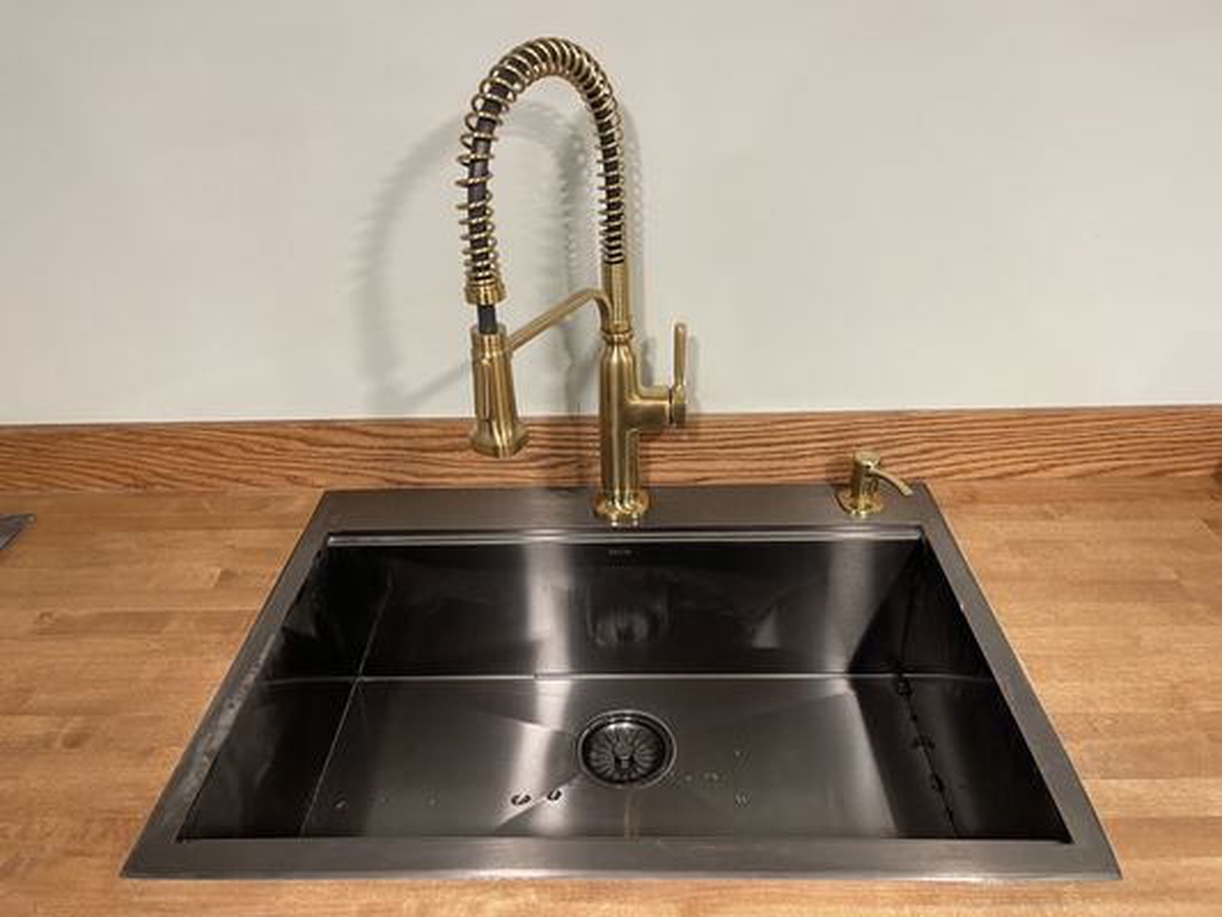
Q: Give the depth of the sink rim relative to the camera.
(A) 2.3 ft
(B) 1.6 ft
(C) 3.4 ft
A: C
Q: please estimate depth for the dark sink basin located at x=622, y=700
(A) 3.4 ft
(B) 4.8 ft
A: B
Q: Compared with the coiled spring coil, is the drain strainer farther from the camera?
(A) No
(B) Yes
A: B
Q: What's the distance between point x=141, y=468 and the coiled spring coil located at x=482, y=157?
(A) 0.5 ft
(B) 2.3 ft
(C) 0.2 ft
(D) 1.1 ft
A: B
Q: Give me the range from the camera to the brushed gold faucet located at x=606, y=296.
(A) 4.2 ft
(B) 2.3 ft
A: A
